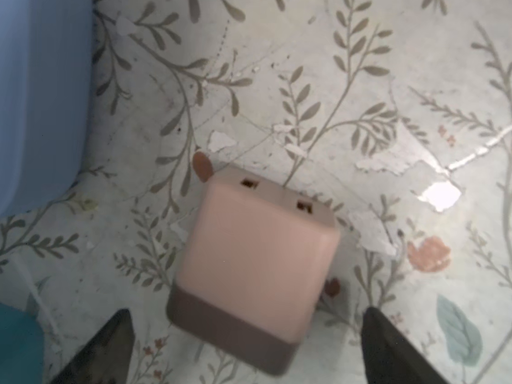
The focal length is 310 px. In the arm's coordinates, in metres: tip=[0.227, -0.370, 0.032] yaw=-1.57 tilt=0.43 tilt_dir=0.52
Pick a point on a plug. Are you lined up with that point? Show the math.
Plug: pixel (255, 251)
Where the gripper would land: (243, 328)
Error right in the picture: about 0.005 m
Error up in the picture: about 0.025 m
Picture right, in the arm's axes = (cos(yaw), sin(yaw)) = (cos(-1.57), sin(-1.57)) = (0.001, -1.000)
Picture up, in the arm's axes = (-sin(yaw), cos(yaw)) = (1.000, 0.001)
Move = error right * picture right + error up * picture up = 0.005 * (0.001, -1.000) + 0.025 * (1.000, 0.001) = (0.025, -0.005) m
Goal = tip + move = (0.227, -0.370) + (0.025, -0.005) = (0.252, -0.375) m
Distance to move = sqrt(0.025^2 + (-0.005)^2) = 0.025 m
Lined up (within 0.02 m)? 0.025 >= 0.02, so no
